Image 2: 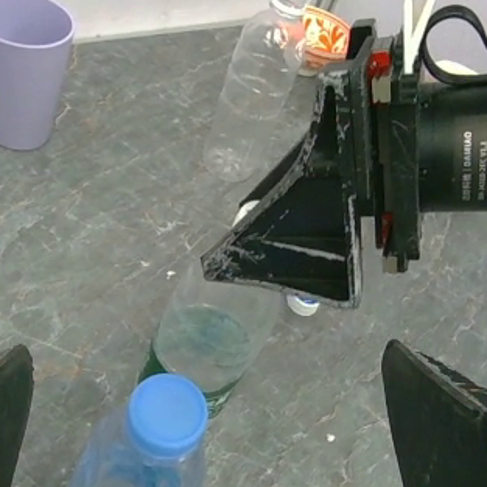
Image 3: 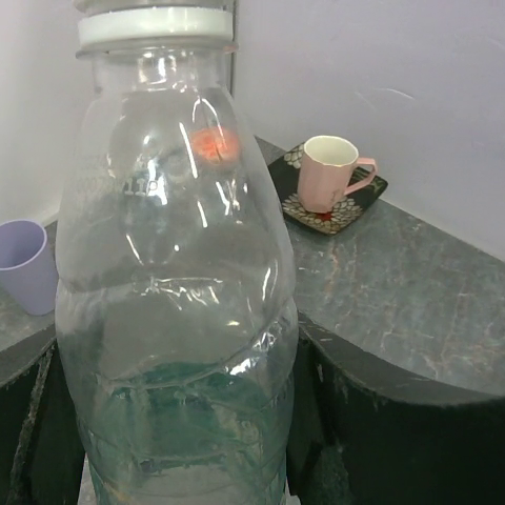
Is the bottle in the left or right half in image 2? left
